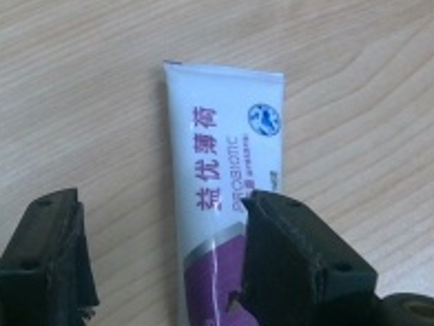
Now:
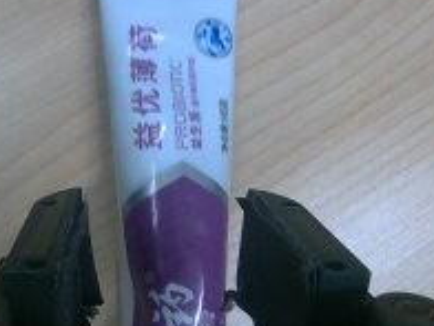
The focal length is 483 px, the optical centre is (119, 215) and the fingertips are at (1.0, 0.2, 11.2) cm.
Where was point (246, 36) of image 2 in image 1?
[290, 119]
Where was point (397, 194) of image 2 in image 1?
[430, 262]
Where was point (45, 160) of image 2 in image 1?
[112, 218]
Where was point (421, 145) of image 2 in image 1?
out of view
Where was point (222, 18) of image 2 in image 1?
[271, 104]
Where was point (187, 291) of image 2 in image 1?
out of view
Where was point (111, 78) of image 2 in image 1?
[176, 149]
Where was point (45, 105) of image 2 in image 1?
[114, 170]
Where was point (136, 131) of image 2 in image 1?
[198, 195]
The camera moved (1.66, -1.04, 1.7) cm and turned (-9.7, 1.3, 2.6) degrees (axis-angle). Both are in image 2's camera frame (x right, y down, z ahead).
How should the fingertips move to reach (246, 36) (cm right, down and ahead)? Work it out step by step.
Match in image 1: (290, 119)
Lens distortion: small
Without the rotation = (290, 119) rotated by (9.7, -1.3, -2.6) degrees = (280, 23)
Disparity in x = 280 - 246 = 34 px
Pixels from centre = 280 - 119 = 161 px
Depth = (focal length * move right - pixels from centre * move ahead) / disparity = (483 * 1.66 - 161 * 1.7) / 34 = (801.78 - 273.7) / 34 = 528.08 / 34 = 15.5 cm
Right of the camera = (x - centre x) * depth / focal length = (246 - 119) * 15.5 / 483 = 4.1 cm
Down from the camera = (y - centre y) * depth / focal length = (36 - 215) * 15.5 / 483 = -5.7 cm
From the fingertips = (right, down, depth) - fingertips = (4.1, -5.7, 15.5) - (1.0, 0.2, 11.2) = (3.1, -5.9, 4.3) cm
Between the fingers? no
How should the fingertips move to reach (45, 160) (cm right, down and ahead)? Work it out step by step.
Match in image 1: (112, 218)
Lens distortion: small
Without the rotation = (112, 218) rotated by (9.7, -1.3, -2.6) degrees = (99, 136)
Disparity in x = 99 - 45 = 54 px
Pixels from centre = 99 - 119 = -20 px
Depth = (focal length * move right - pixels from centre * move ahead) / disparity = (483 * 1.66 - (-20) * 1.7) / 54 = (801.78 - (-34)) / 54 = 835.78 / 54 = 15.5 cm
Right of the camera = (x - centre x) * depth / focal length = (45 - 119) * 15.5 / 483 = -2.4 cm
Down from the camera = (y - centre y) * depth / focal length = (160 - 215) * 15.5 / 483 = -1.8 cm
From the fingertips = (right, down, depth) - fingertips = (-2.4, -1.8, 15.5) - (1.0, 0.2, 11.2) = (-3.4, -2.0, 4.3) cm
Between the fingers? no
